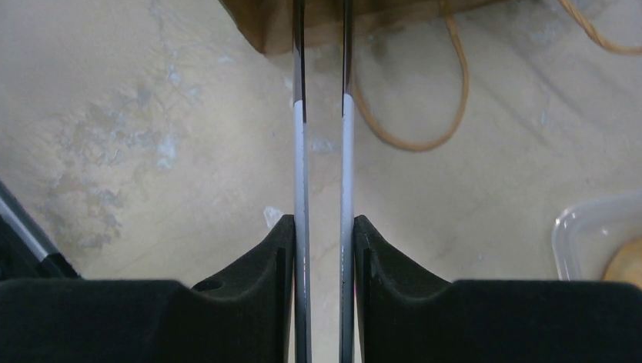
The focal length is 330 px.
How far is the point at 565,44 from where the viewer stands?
0.740ft

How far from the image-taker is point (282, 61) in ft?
0.868

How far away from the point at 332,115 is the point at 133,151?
17.9 centimetres

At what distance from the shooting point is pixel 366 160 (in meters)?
0.256

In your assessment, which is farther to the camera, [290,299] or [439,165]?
[439,165]

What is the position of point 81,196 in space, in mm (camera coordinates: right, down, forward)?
(-221, 14, 307)

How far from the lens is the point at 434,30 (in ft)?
0.793

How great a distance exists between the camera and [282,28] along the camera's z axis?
26.2 cm

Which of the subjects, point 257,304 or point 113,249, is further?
point 113,249

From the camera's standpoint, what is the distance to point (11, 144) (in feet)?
1.047

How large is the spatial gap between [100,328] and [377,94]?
24.3 cm

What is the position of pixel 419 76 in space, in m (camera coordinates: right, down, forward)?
(0.073, -0.078, 0.245)

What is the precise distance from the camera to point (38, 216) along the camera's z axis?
1.040 ft

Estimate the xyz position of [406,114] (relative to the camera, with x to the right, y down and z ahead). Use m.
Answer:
(0.064, -0.050, 0.248)

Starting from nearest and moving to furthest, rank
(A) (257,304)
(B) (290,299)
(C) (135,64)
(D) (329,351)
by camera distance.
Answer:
(A) (257,304) < (B) (290,299) < (D) (329,351) < (C) (135,64)

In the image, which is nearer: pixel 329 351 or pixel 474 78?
pixel 474 78

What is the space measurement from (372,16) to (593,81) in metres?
0.161

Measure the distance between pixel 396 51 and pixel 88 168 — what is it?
0.286 meters

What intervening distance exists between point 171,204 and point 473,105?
0.843ft

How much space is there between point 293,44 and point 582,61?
0.207 meters

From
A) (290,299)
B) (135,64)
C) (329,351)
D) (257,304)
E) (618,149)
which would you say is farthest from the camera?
(135,64)

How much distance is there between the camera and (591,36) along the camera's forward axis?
0.222 metres

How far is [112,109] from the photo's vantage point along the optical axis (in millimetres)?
296
